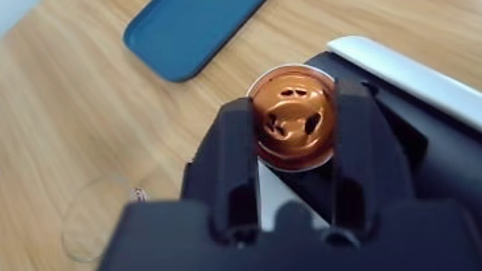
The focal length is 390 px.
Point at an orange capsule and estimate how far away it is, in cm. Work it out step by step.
Position in the image: (295, 115)
Edges: (292, 65), (292, 171)
Size in the image = 171 - 65 = 106 px
Real size ≈ 3.1 cm
Distance from the camera = focal length × real size / size in the image = 390 × 3.1 / 106 = 11.4 cm
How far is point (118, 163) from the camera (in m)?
0.463
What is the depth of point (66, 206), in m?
0.458
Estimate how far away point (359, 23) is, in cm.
43.4
